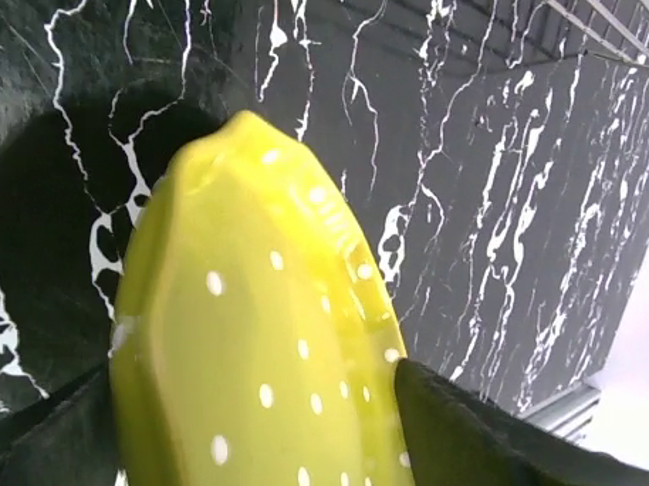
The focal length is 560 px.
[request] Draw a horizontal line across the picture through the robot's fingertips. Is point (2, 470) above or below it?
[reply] Below.
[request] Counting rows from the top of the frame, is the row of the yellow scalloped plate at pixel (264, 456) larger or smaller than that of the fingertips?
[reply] Larger.
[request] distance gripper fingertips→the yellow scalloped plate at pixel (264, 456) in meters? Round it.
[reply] 0.02 metres.
